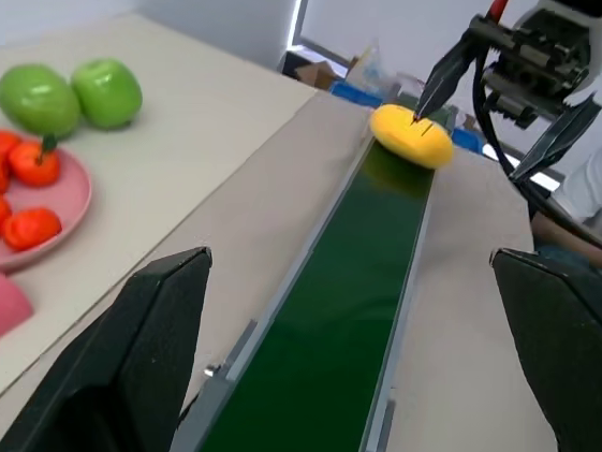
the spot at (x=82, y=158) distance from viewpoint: 458 mm
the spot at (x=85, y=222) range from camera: 396 mm
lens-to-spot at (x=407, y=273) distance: 353 mm
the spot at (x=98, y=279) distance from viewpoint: 353 mm
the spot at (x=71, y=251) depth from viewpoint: 369 mm
